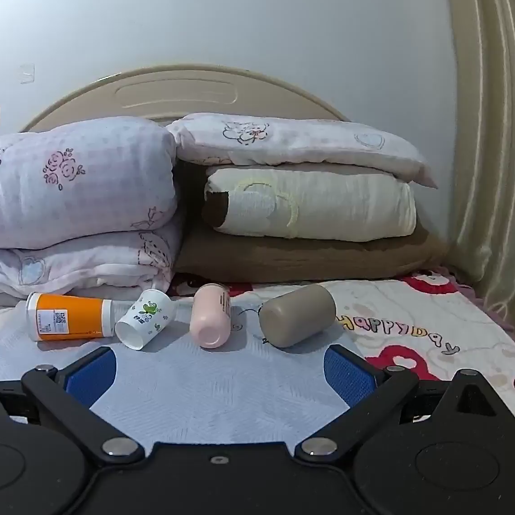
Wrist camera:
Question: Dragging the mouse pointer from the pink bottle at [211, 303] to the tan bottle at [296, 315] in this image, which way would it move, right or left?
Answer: Right

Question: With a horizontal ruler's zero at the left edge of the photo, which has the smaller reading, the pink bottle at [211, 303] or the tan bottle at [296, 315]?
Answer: The pink bottle

